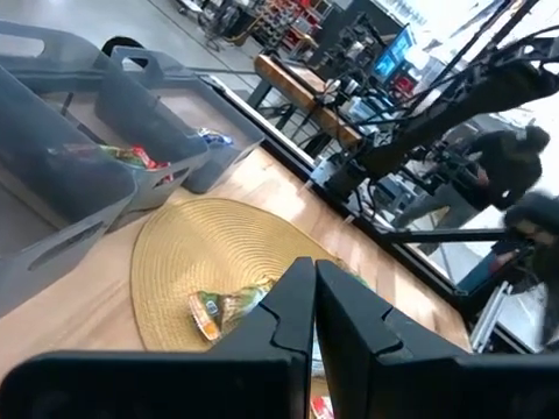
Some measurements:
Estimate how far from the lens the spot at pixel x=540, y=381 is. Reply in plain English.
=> Measured from the camera, the spot at pixel x=540, y=381 is 0.034 m away.
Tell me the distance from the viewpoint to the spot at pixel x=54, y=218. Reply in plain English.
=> Relative to the camera, the spot at pixel x=54, y=218 sits at a depth of 0.309 m.
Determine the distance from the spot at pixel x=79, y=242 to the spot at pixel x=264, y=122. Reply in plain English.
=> Going straight from the spot at pixel x=79, y=242 to the spot at pixel x=264, y=122 covers 0.694 m.
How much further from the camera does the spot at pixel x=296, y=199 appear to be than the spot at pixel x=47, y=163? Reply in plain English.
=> Seen from the camera, the spot at pixel x=296, y=199 lies further off than the spot at pixel x=47, y=163 by about 0.387 m.
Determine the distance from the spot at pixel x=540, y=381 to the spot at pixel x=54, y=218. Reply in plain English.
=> The direct distance between the spot at pixel x=540, y=381 and the spot at pixel x=54, y=218 works out to 0.345 m.
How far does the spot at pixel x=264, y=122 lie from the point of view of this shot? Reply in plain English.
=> The scene depth at the spot at pixel x=264, y=122 is 0.895 m.
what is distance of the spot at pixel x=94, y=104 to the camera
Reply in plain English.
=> The scene depth at the spot at pixel x=94, y=104 is 0.467 m.
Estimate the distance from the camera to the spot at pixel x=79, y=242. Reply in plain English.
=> Looking through the camera, the spot at pixel x=79, y=242 is about 0.246 m away.
